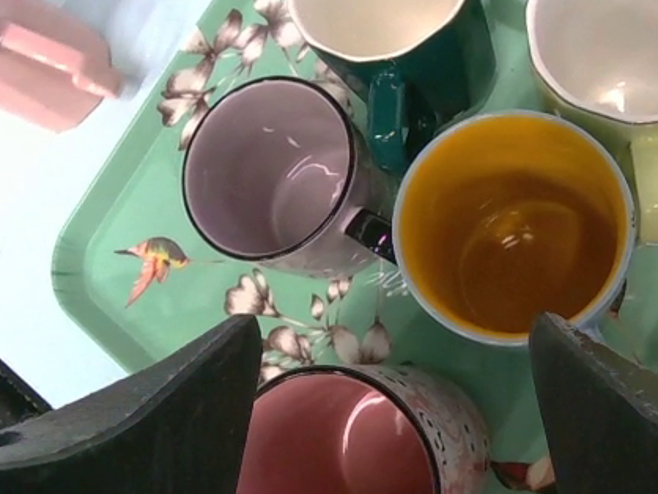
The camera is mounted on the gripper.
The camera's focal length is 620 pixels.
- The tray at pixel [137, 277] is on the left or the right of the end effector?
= left
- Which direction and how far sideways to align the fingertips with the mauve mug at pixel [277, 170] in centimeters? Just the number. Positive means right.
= -6.9
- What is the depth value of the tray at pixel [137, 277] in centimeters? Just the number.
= 39.8
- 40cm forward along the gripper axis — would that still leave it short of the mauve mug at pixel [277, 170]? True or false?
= false
